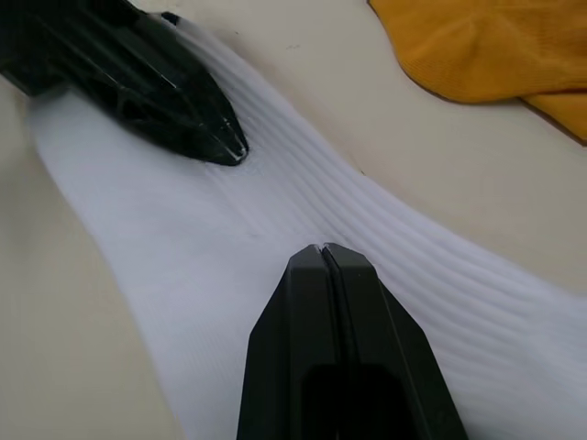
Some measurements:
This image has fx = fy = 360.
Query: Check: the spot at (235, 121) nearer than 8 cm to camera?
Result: no
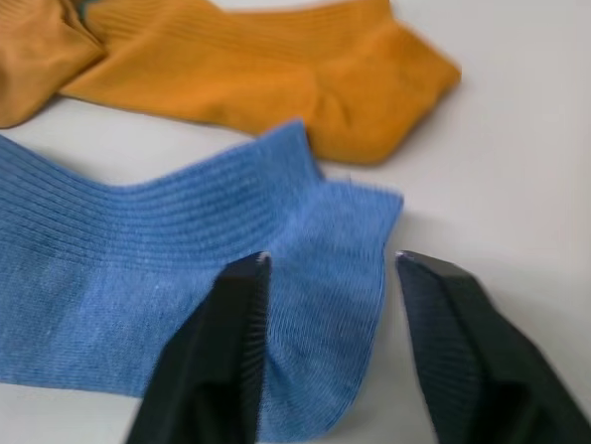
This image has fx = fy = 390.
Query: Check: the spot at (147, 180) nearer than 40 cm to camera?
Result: yes
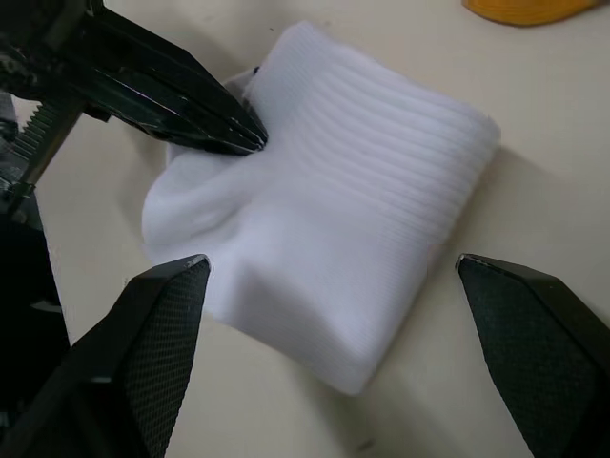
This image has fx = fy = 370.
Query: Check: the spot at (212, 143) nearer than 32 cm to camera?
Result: yes
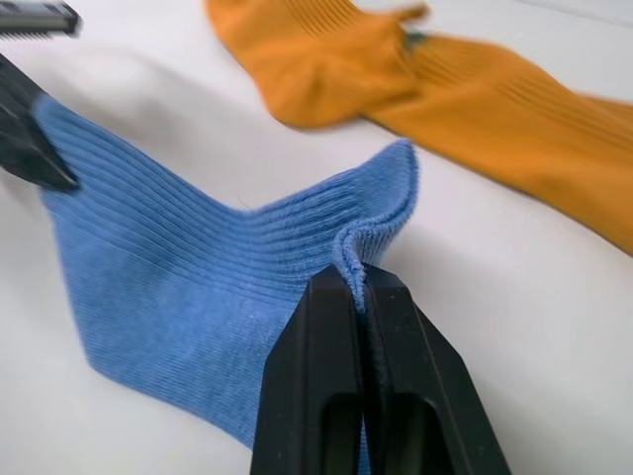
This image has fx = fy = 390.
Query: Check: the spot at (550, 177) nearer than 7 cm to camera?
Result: no
